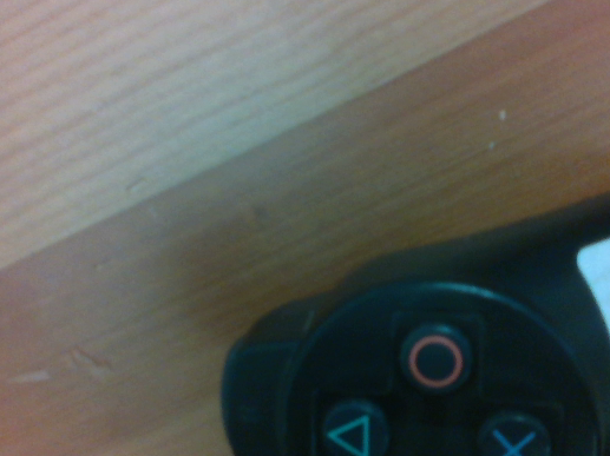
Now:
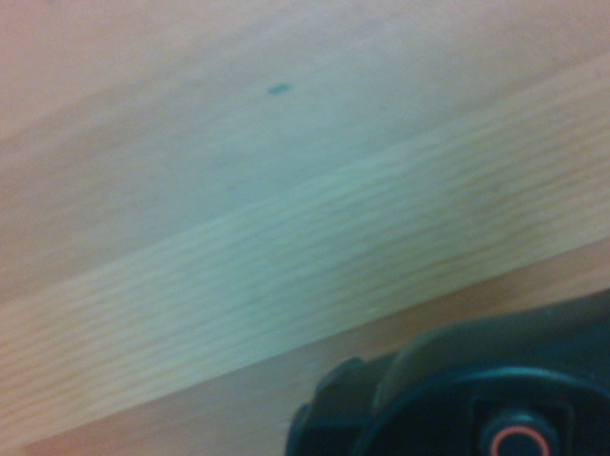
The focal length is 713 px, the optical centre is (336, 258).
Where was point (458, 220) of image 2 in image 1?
[260, 25]
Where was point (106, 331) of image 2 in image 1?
out of view
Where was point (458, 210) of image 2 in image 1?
[258, 8]
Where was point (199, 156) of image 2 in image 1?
out of view
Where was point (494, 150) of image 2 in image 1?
out of view
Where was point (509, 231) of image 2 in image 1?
[335, 37]
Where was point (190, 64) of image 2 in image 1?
out of view
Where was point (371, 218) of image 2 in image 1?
[128, 30]
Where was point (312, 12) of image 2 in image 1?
out of view
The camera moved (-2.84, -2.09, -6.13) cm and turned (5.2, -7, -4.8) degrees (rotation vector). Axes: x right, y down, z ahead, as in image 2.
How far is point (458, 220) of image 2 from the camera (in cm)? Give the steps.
Match in image 1: (260, 25)
Lens distortion: small
With the camera's turn undone = (260, 25) rotated by (-5.2, 7, 4.8) degrees = (365, 94)
Disparity in y = 94 - 220 = -126 px
Pixels from centre = 94 - 258 = -164 px
Depth = (focal length * move down - pixels from centre * move ahead) / disparity = (713 * (-2.09) - (-164) * (-6.13)) / (-126) = (-1490.17 - 1005.32) / (-126) = -2495.49 / (-126) = 19.8 cm
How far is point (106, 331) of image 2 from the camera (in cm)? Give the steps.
Match in image 1: out of view, so can't triangulate
Depth: about 21.7 cm
